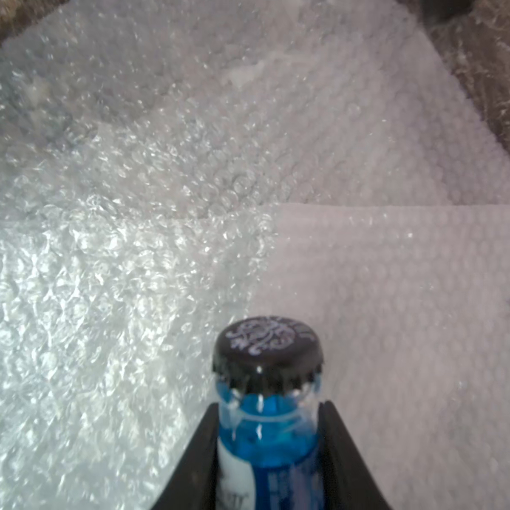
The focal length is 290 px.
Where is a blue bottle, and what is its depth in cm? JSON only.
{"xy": [268, 356], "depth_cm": 6.9}
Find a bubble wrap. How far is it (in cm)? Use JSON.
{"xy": [75, 225], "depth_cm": 14.4}
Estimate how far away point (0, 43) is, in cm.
14.6
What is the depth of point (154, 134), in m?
0.159
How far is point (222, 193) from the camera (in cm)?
16.4
